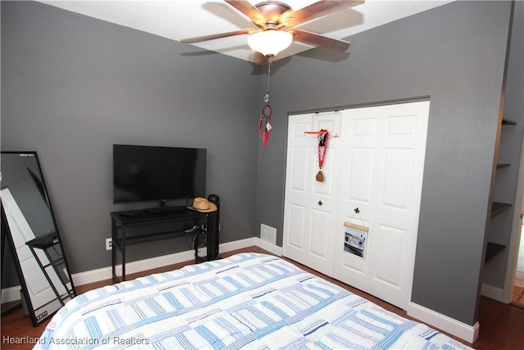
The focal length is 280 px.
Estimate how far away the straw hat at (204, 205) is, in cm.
327.0
